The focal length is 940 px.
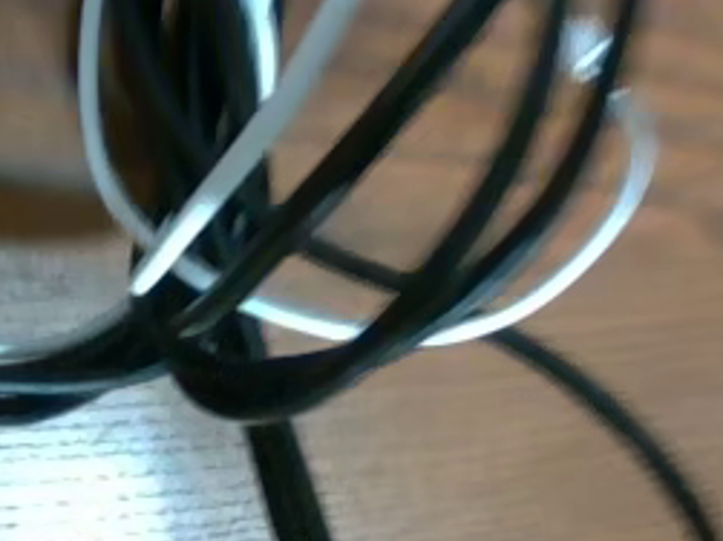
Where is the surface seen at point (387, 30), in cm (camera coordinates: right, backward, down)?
(0.5, -18.3, -4.5)

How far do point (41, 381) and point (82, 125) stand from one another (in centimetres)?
4.5

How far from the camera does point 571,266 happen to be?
0.21 meters

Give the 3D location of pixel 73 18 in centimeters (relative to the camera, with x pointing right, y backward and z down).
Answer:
(-4.8, -15.9, -4.2)

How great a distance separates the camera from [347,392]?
0.20 meters

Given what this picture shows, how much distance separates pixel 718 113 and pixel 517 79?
5.7cm

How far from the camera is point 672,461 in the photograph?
0.25 meters

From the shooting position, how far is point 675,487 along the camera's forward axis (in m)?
0.25

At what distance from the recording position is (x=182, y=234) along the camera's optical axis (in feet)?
0.46

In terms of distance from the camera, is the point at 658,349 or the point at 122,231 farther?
the point at 658,349

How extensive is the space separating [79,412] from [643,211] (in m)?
0.13

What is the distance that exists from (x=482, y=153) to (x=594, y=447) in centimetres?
8.7

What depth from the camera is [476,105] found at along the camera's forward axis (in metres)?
0.20

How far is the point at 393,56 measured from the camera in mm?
184

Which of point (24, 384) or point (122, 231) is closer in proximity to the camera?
point (24, 384)

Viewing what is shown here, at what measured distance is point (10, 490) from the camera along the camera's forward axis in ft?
0.58

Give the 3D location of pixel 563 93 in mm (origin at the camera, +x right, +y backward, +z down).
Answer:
(43, -202, -37)

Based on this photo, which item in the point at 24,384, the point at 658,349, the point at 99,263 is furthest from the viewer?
the point at 658,349

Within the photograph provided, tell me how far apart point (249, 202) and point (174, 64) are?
2.6 centimetres

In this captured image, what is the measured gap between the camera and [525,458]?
0.748 ft

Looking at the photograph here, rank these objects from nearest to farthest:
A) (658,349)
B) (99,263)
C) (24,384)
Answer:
(24,384) → (99,263) → (658,349)

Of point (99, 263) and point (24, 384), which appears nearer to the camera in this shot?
point (24, 384)

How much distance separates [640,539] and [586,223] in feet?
0.32
